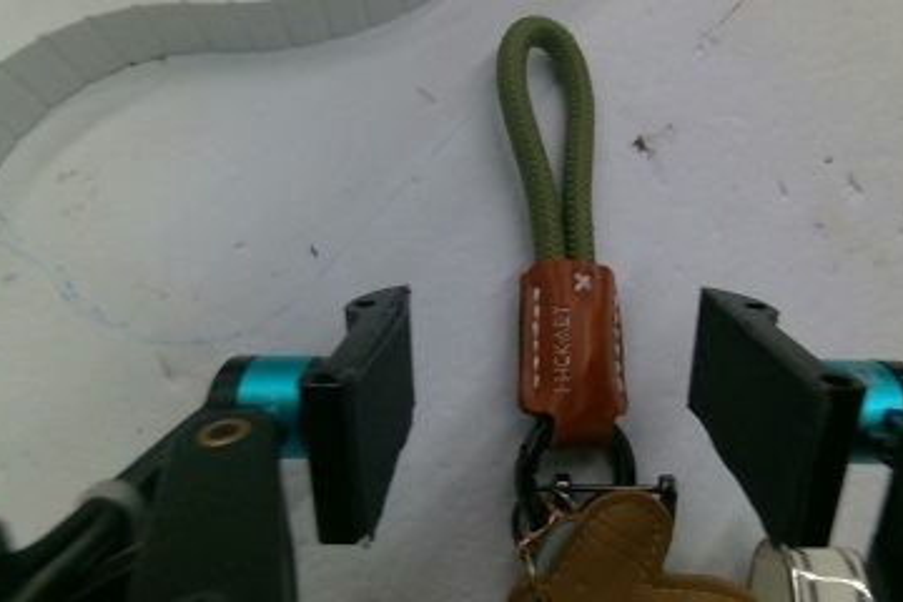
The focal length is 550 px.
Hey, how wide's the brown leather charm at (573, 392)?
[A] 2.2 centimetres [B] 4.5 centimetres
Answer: A
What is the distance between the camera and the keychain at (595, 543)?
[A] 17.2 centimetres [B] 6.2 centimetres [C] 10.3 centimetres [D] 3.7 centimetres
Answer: C
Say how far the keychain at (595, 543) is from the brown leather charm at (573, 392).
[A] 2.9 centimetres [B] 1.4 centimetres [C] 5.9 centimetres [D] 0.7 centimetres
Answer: A
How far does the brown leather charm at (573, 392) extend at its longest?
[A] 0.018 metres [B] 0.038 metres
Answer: B
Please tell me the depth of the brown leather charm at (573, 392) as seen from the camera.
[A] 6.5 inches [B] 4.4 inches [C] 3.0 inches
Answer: B
